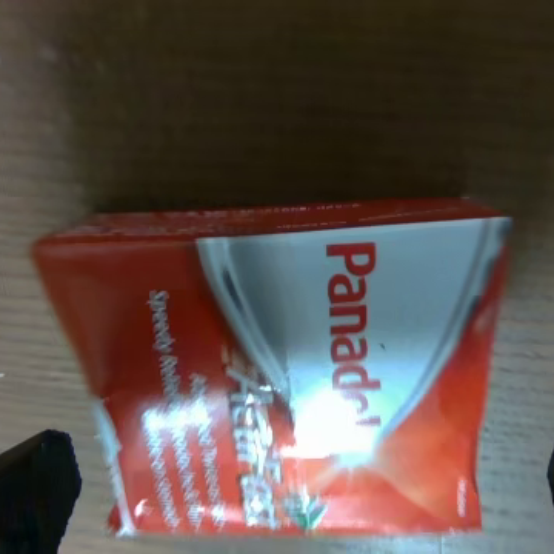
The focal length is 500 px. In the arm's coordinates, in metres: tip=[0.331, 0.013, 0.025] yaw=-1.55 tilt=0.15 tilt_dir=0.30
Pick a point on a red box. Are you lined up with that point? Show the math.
Red box: at (283, 370)
Spot straight below the gripper: (296, 441)
Gap right in the image ~ -0.003 m
Gap up in the image ~ 0.017 m
Image right, in the arm's axes = (cos(yaw), sin(yaw)) = (cos(-1.55), sin(-1.55)) = (0.021, -1.000)
Image up, in the arm's axes = (-sin(yaw), cos(yaw)) = (1.000, 0.021)
Move = gap right * image right + gap up * image up = -0.003 * (0.021, -1.000) + 0.017 * (1.000, 0.021) = (0.017, 0.003) m
Target = tip + move = (0.331, 0.013) + (0.017, 0.003) = (0.348, 0.016) m
Distance to move = sqrt(0.017**2 + 0.003**2) = 0.017 m
Lined up (within 0.02 m)? 0.017 < 0.02, so yes
